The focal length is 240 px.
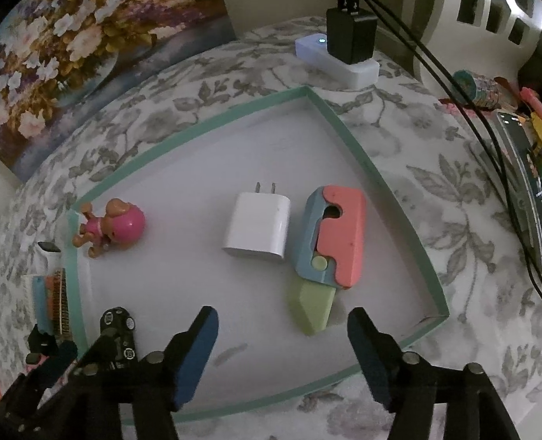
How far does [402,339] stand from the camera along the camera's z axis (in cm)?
13.2

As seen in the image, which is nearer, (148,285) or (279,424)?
(279,424)

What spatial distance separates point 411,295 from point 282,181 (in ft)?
0.439

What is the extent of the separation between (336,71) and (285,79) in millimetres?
63

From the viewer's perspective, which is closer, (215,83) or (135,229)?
(135,229)

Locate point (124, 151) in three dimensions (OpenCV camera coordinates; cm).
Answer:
(-18.9, -9.4, 25.9)

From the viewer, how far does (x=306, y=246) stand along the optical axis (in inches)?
6.01

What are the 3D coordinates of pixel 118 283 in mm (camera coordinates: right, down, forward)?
(-144, 55, 186)

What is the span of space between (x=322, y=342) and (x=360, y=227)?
8.2 cm

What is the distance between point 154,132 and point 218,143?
10.7 centimetres

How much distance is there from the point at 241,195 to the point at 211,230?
0.142 feet

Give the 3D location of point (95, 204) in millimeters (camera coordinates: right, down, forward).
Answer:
(-199, -23, 219)

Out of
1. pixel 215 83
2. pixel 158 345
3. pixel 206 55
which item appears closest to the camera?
pixel 158 345

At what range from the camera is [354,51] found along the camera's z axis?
19.9 centimetres

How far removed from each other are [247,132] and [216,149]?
0.034 m

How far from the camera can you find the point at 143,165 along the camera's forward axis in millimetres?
216

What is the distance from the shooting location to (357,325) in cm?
8.7

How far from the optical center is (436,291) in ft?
0.407

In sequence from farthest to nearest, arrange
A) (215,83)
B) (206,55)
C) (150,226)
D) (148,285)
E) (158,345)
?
1. (206,55)
2. (215,83)
3. (150,226)
4. (148,285)
5. (158,345)

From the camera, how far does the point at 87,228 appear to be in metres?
0.171

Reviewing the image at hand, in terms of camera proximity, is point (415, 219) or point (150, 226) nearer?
point (415, 219)

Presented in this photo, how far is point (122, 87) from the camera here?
33.1cm

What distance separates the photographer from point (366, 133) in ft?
0.685
